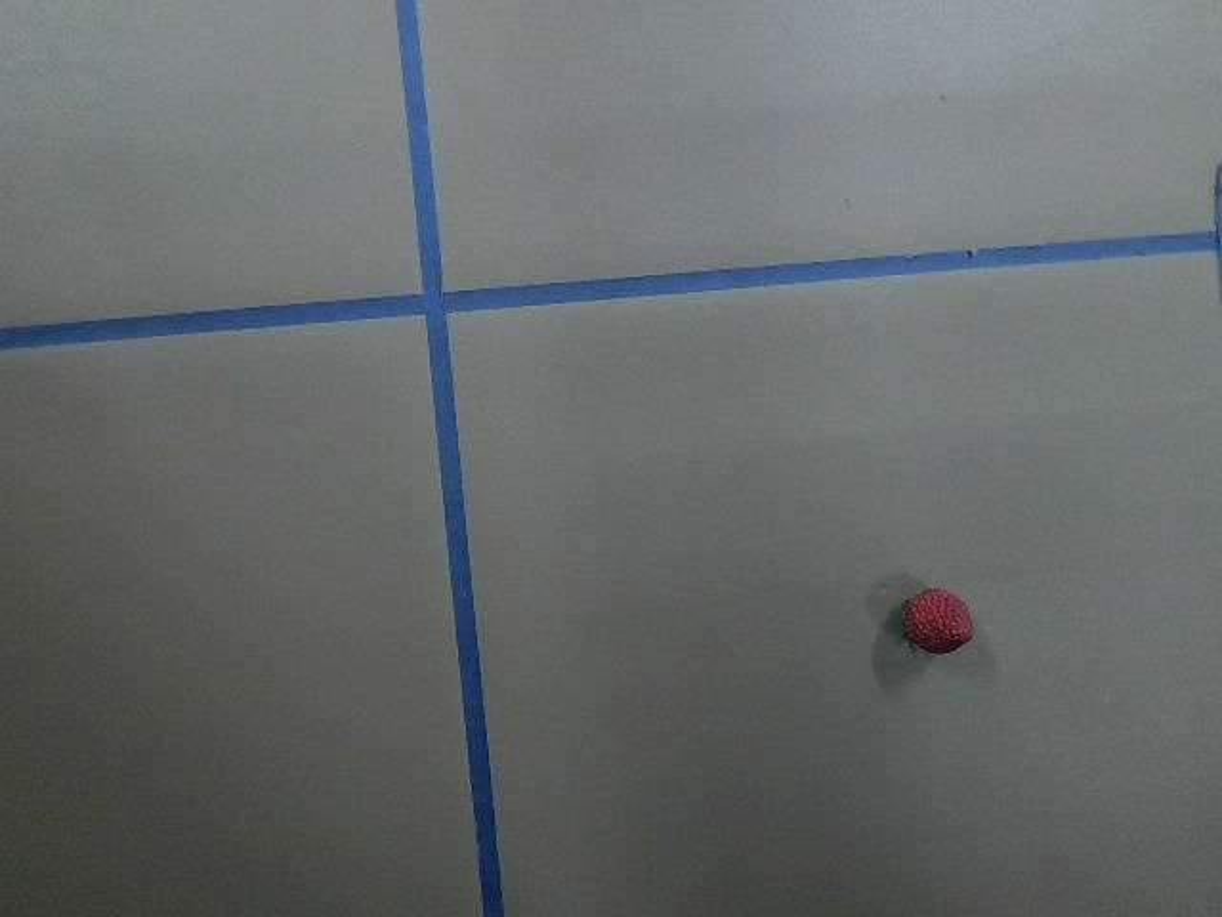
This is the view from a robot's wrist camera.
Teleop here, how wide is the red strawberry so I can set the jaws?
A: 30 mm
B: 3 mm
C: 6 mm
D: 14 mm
A
